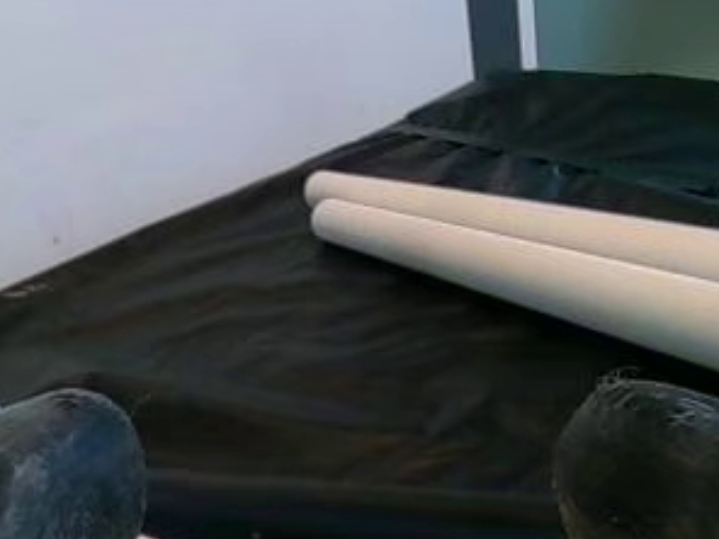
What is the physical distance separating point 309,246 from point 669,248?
0.891 ft

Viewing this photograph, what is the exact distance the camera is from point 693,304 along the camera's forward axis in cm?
41.6

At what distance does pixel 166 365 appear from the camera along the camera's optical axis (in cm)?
53.8

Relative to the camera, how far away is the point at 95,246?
0.663 m

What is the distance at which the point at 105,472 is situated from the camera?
0.282 feet

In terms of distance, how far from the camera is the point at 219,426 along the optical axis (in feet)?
1.533

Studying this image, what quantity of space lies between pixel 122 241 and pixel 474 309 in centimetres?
27.9

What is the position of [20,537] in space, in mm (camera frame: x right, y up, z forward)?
(-24, -19, 66)

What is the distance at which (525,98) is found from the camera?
881 millimetres

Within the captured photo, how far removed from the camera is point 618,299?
1.460 ft

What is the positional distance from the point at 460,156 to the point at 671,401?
0.705m

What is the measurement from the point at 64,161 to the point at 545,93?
17.07 inches

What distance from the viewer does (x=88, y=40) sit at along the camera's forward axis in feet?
2.144

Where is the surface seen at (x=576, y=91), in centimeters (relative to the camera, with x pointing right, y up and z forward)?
(18.3, 14.9, 87.2)

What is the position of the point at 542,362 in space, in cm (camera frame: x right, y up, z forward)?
(8.5, -4.4, 46.2)

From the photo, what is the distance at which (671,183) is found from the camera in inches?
25.39

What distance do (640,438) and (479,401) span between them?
0.359 m
